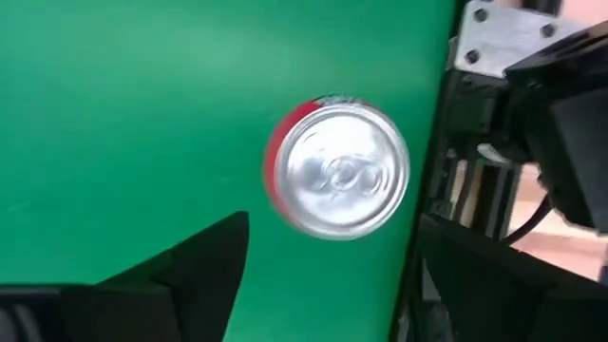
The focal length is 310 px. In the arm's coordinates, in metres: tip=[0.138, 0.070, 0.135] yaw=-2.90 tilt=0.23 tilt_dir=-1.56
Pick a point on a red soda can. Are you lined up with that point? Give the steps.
Red soda can: at (338, 171)
Going straight down, the gripper lands at: (332, 214)
Error right in the picture ~ 0.002 m
Error up in the picture ~ 0.017 m
Picture right, in the arm's axes = (cos(yaw), sin(yaw)) = (cos(-2.90), sin(-2.90)) = (-0.971, -0.239)
Picture up, in the arm's axes = (-sin(yaw), cos(yaw)) = (0.239, -0.971)
Move = error right * picture right + error up * picture up = 0.002 * (-0.971, -0.239) + 0.017 * (0.239, -0.971) = (0.002, -0.017) m
Goal = tip + move = (0.138, 0.070) + (0.002, -0.017) = (0.140, 0.053) m
Length of the move = sqrt(0.002**2 + (-0.017)**2) = 0.017 m
Lined up (within 0.02 m)? 0.017 < 0.02, so yes
